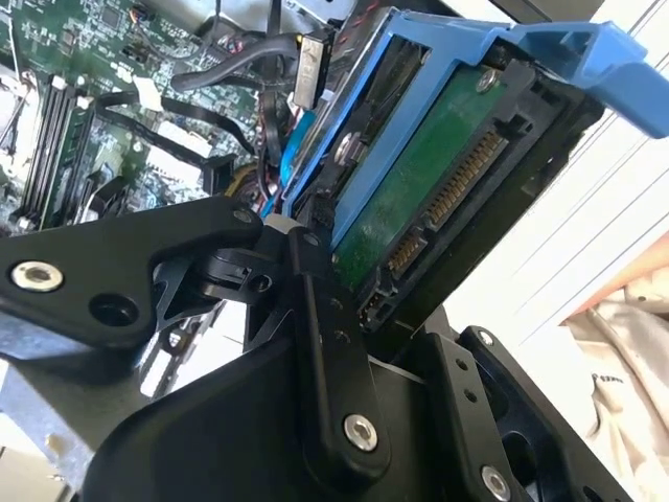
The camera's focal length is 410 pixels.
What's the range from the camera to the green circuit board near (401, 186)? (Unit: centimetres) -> About 11.6 cm.
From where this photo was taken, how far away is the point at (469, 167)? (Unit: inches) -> 3.7 in.
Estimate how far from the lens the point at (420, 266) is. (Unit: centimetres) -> Maybe 10.2 cm.
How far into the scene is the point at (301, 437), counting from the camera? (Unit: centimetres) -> The point at (301, 437) sits about 6.6 cm away.
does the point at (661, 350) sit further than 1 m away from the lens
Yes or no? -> No.
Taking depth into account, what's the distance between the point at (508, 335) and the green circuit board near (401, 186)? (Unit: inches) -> Looks like 17.0 in.
